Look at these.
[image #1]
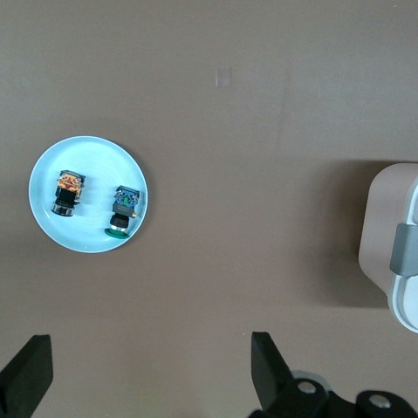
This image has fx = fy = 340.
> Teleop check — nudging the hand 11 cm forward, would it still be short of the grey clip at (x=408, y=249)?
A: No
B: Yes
B
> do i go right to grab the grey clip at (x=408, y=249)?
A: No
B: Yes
B
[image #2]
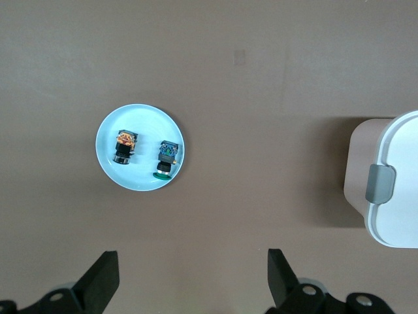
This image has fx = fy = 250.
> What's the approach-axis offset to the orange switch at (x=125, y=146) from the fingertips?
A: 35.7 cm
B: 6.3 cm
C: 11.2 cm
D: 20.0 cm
A
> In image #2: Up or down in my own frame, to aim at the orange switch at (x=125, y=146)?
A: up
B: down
A
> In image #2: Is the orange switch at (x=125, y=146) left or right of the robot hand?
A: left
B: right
A
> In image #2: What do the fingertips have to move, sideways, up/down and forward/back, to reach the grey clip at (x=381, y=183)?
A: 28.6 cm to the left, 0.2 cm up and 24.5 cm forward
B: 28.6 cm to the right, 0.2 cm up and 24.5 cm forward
B
